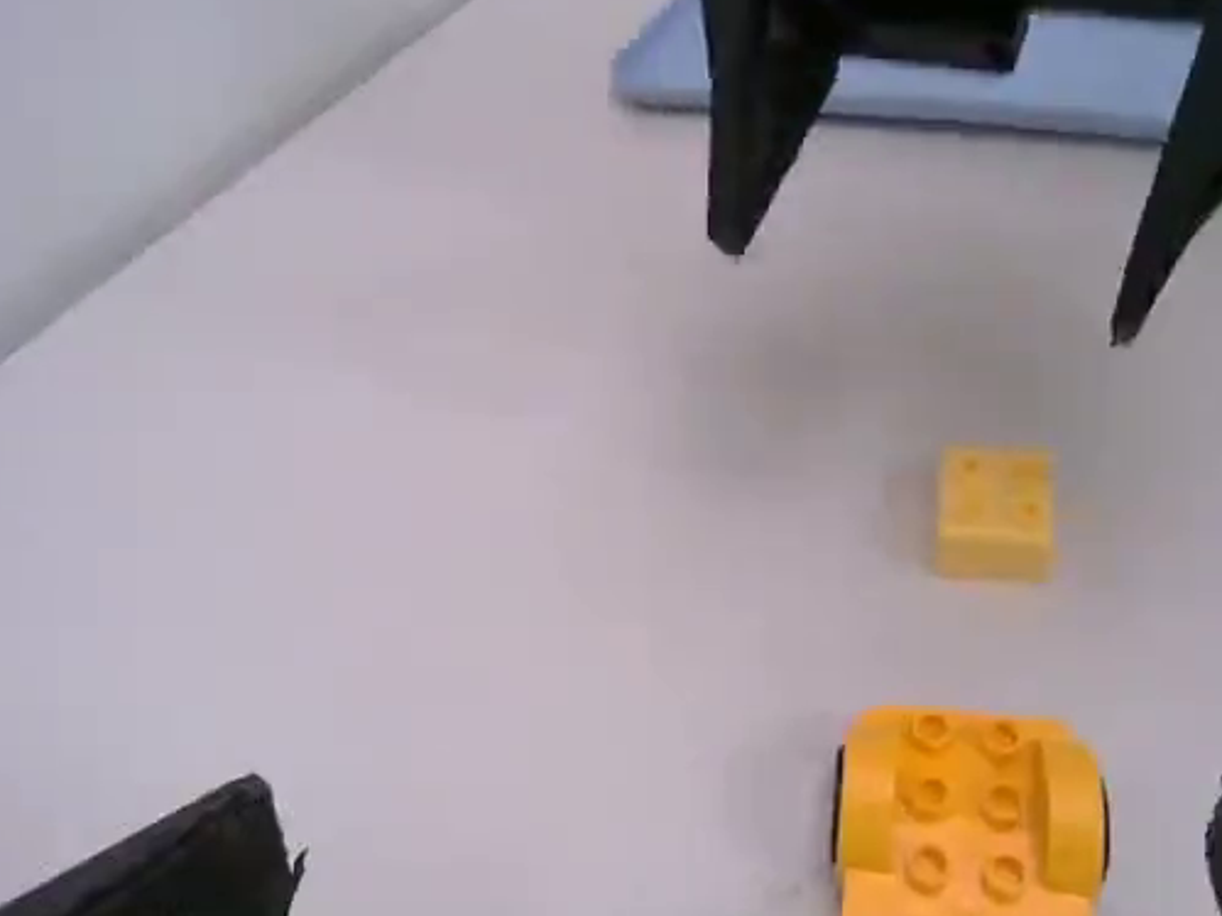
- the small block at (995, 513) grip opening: 3 cm.
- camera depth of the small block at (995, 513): 27 cm.
